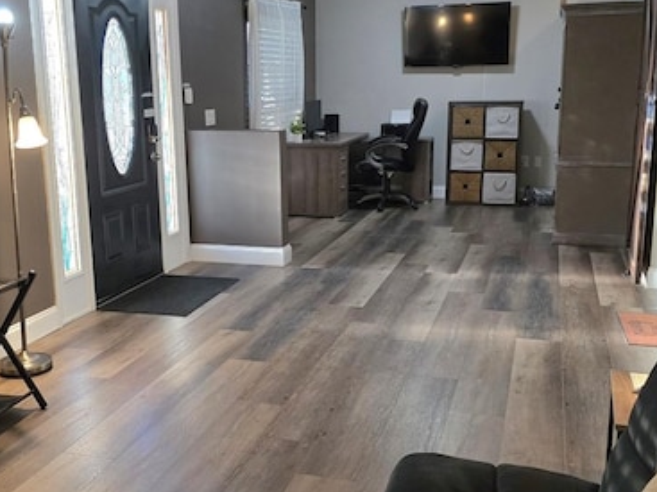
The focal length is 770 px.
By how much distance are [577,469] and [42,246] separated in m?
2.94

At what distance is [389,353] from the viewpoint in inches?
155

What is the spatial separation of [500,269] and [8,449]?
3.72m

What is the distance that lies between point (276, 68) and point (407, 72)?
5.91 ft

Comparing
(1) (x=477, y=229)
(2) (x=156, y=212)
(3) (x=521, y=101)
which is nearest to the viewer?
(2) (x=156, y=212)

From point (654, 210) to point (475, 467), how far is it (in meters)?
3.60

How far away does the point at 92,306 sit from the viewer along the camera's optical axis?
4.66 meters

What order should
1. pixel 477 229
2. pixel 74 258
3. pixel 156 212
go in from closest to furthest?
pixel 74 258 → pixel 156 212 → pixel 477 229

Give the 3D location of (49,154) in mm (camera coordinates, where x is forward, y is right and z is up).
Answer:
(4183, -1543, 505)

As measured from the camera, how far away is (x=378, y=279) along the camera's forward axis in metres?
5.37

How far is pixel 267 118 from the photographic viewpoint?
7421 mm

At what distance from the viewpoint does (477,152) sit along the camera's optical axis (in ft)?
27.1

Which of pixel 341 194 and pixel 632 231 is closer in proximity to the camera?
pixel 632 231

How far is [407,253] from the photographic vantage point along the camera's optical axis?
6146 mm

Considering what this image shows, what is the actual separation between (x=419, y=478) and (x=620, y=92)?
4.79 metres

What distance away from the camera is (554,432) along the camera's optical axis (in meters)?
3.06

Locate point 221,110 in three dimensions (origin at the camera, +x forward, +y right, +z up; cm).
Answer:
(644, -91, 114)

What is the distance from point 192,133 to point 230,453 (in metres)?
3.38

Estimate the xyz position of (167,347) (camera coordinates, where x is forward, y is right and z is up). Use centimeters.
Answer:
(402, -85, -54)

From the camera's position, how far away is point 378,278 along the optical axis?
5.41 meters

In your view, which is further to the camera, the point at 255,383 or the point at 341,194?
the point at 341,194

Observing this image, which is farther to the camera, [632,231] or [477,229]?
[477,229]

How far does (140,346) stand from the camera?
13.3 feet
